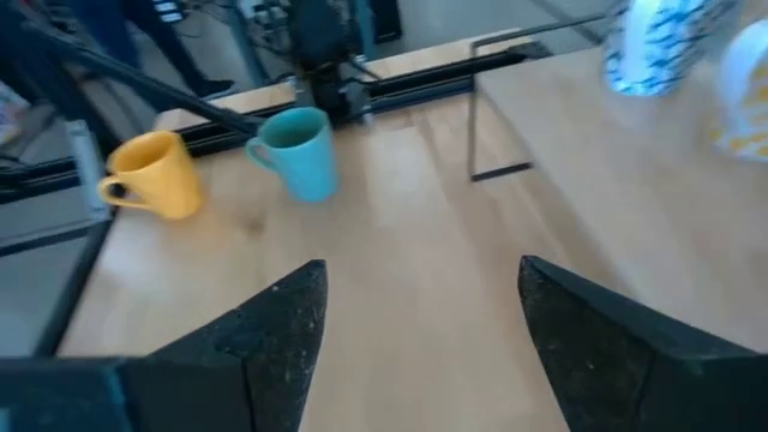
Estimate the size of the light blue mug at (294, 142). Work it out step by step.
Real span ≈ 11.5 cm
Edges: (268, 119), (337, 179)
Span in pixels = √((337 − 268)² + (179 − 119)²) = 91 px
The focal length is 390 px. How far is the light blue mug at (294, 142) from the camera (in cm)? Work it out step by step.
Depth = focal length × real span ÷ span in pixels = 390 × 11.5 ÷ 91 = 49.3 cm
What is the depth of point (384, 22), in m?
2.533
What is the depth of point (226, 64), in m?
2.620
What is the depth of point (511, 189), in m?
0.487
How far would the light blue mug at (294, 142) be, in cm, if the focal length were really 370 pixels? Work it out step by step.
Depth = focal length × real span ÷ span in pixels = 370 × 11.5 ÷ 91 = 46.8 cm
